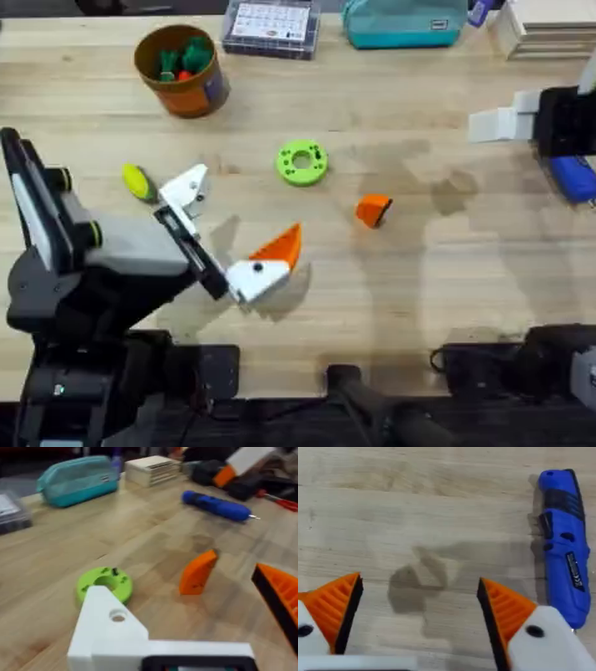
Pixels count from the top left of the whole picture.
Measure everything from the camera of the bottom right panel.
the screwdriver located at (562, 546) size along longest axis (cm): 20.2
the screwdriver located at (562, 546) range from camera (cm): 30.2
